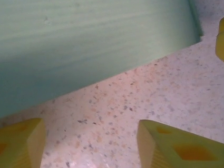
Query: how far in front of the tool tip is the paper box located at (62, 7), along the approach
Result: approximately 0.021 m
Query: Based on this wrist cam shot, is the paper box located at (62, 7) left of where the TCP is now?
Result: yes
